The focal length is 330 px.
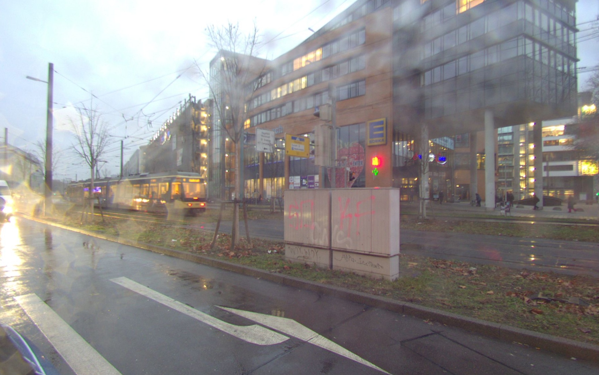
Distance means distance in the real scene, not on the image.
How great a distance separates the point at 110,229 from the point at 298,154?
2254cm

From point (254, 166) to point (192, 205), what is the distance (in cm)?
3728

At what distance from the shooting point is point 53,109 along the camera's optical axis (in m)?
21.2

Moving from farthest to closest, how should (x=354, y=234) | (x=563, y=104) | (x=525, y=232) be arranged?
(x=563, y=104)
(x=525, y=232)
(x=354, y=234)

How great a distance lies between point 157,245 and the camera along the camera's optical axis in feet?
29.4

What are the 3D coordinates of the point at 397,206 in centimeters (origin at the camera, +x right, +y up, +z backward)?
(158, -30, -536)

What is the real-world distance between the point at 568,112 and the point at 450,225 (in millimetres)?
27849

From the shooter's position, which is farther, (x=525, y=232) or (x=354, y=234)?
(x=525, y=232)

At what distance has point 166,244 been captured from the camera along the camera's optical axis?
883 centimetres

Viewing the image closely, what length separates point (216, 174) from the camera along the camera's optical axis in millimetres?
66097

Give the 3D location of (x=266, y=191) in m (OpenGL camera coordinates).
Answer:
(-5.71, -0.61, -56.61)

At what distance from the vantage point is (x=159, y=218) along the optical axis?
80.2ft

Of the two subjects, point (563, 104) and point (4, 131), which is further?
point (4, 131)

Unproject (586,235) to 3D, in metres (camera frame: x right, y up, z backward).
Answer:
(11.43, -1.87, -13.40)

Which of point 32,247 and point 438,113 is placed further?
point 438,113

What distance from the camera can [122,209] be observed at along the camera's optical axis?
31162mm

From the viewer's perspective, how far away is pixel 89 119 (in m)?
16.0

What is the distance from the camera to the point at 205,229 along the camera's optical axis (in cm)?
1539

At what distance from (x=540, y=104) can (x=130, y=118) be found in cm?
3627

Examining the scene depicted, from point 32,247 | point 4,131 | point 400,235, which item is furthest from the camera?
point 4,131

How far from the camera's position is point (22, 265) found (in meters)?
6.92

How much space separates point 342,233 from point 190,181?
2055 cm

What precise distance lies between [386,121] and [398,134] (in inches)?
239
